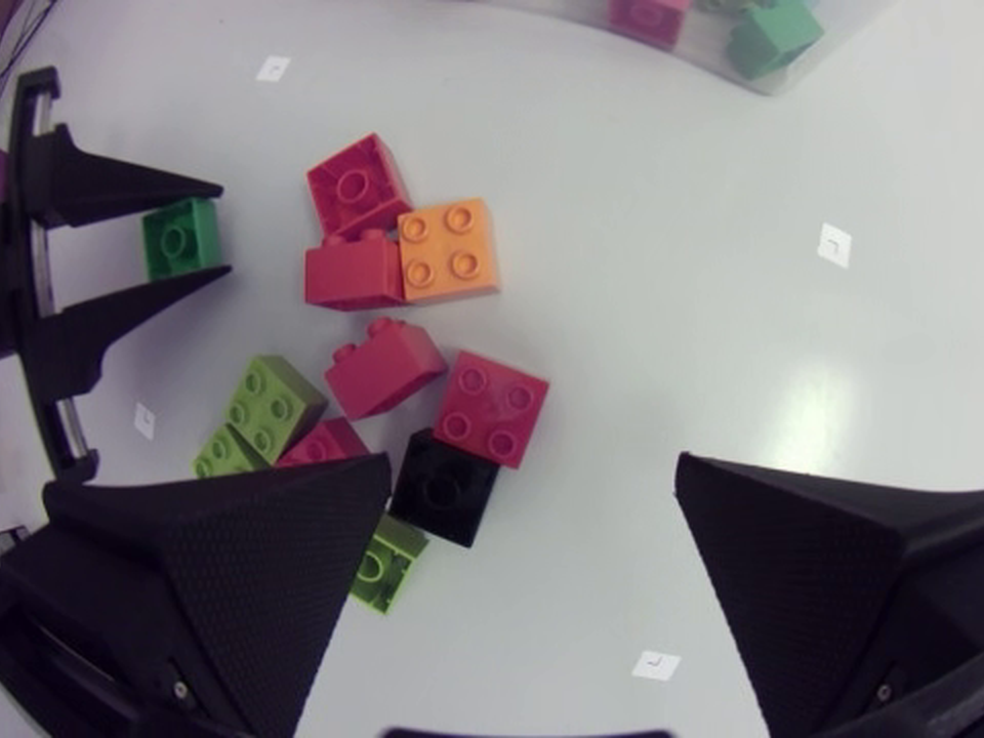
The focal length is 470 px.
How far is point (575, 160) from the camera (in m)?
0.171
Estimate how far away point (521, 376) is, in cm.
15.0
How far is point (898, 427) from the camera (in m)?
0.160
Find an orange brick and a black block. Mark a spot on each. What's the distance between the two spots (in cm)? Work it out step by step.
Orange brick: pixel (445, 234), depth ≈ 15.3 cm
Black block: pixel (445, 478), depth ≈ 14.9 cm
Gap in the image plane ≈ 8.2 cm
Depth gap = 15.3 - 14.9 = 0.4 cm
Straight-line distance = √(gap in the image plane² + depth gap²) = √(8.2² + 0.4²) = 8.2 cm
